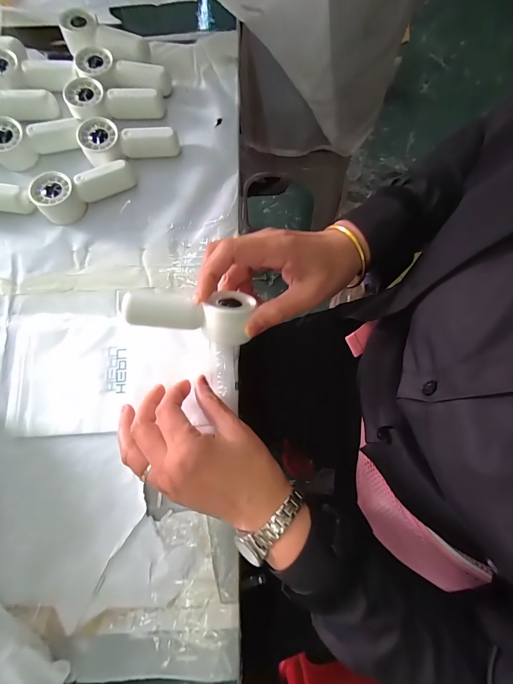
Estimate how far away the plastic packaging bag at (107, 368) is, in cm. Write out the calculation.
Edge pixels: (10, 369), (209, 369)
True span: about 20.8 cm
Apparent span = 209 - 10 = 199 px
Focal length: about 320 px
Distance from the camera = focal length * true span / apparent span = 320 * 20.8 / 199 = 33.4 cm
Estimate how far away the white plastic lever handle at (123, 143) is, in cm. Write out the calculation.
Edge pixels: (78, 145), (175, 132)
True span: about 11.8 cm
Apparent span = sqrt((175 - 78)^2 + (145 - 132)^2) = 98 px
Distance from the camera = focal length * true span / apparent span = 320 * 11.8 / 98 = 38.5 cm
